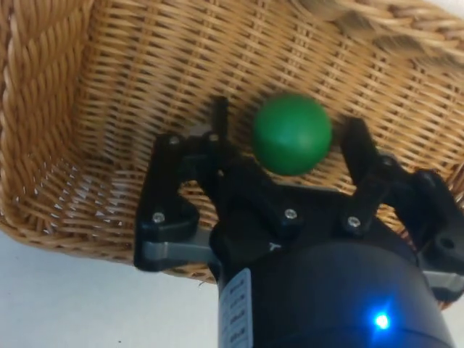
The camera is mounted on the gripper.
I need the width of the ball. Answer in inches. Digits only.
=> 1.7
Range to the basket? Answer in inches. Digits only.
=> 9.2
